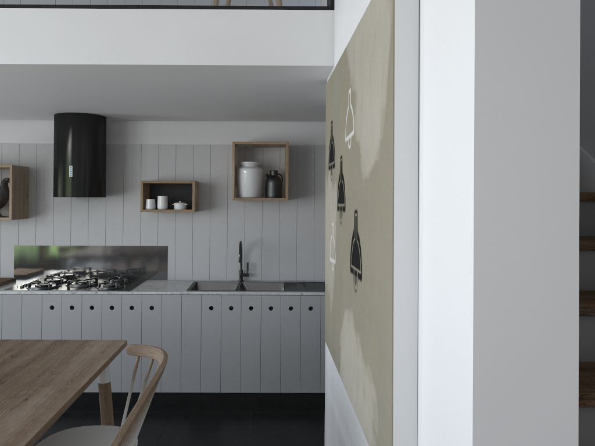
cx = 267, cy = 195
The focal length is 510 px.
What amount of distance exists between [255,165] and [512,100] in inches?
138

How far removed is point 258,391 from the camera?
3.94 meters

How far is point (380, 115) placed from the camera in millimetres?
1277

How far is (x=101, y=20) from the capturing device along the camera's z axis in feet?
8.59

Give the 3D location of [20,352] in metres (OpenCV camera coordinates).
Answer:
(-1.15, 0.73, 2.39)

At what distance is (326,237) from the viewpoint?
241cm

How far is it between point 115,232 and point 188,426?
1.76m

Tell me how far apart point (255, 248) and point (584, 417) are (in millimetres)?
3249

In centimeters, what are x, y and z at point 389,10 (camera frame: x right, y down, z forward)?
(28, -43, 119)

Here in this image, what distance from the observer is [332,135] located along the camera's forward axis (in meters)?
2.22

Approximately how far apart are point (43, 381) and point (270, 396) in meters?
2.28

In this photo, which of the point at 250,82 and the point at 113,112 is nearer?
the point at 250,82

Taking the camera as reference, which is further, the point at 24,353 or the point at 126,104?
the point at 126,104

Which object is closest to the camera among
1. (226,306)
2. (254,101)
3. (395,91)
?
(395,91)

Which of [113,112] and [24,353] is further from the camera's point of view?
[113,112]

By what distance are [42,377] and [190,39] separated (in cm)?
170

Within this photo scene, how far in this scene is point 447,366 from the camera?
969 mm

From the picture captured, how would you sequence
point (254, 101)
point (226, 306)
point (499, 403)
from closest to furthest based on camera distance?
point (499, 403) → point (254, 101) → point (226, 306)

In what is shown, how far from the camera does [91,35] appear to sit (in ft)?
8.59

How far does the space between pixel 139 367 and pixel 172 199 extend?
1.42 m

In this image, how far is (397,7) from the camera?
1.16 metres

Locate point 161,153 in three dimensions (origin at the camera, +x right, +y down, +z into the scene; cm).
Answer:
(-93, -37, 451)

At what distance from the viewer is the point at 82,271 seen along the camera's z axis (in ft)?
14.8
